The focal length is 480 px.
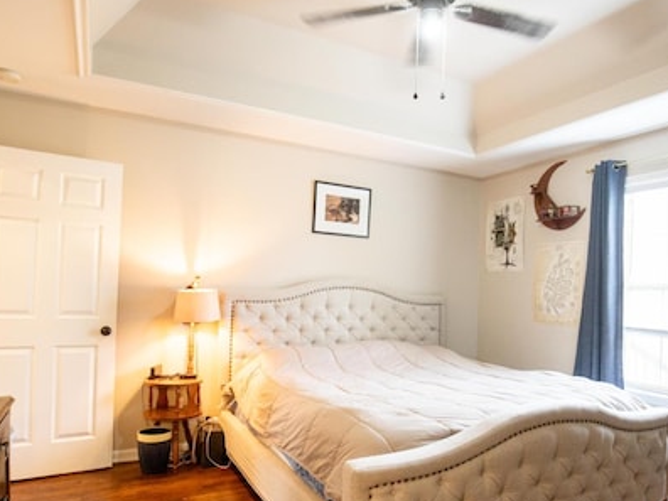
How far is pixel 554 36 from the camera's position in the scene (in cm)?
345

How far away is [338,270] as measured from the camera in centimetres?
443

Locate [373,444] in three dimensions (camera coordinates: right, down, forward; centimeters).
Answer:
(17, 81, 194)

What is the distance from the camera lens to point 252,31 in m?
3.51

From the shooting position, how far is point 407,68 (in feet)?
13.0

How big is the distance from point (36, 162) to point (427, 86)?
2.94 meters

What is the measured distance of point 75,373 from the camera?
3398mm

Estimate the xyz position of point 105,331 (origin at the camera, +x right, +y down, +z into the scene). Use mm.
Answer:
(-1584, 581, 3484)

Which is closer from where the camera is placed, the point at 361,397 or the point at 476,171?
the point at 361,397

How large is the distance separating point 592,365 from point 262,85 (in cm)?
328

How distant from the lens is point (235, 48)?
350 cm

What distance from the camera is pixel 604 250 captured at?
366 cm

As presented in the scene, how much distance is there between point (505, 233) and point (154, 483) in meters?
3.73

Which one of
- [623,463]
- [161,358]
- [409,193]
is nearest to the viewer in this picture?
[623,463]

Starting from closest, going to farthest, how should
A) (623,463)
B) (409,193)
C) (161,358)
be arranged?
1. (623,463)
2. (161,358)
3. (409,193)

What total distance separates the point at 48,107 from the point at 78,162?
47cm

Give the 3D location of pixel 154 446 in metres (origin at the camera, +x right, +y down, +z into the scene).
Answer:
(-1.20, 1.33, 3.28)

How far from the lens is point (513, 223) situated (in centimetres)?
470

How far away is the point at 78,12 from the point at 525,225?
3793 millimetres

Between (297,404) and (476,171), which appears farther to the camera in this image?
(476,171)

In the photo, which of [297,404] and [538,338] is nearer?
[297,404]

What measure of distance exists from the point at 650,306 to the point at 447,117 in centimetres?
225

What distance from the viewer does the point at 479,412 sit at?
2300 mm
